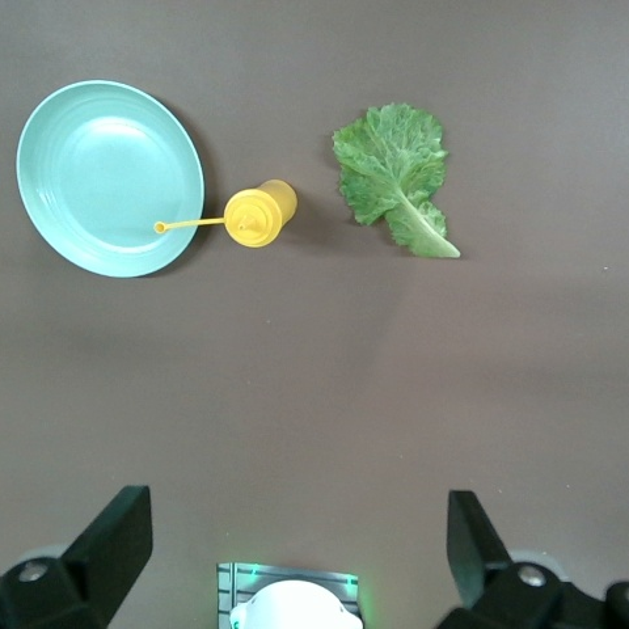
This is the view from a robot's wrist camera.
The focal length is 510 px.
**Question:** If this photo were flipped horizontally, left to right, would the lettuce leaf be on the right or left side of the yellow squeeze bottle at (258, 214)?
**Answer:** Left

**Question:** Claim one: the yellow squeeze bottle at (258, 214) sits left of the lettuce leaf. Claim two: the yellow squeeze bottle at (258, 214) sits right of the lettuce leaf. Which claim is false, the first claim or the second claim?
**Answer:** The second claim

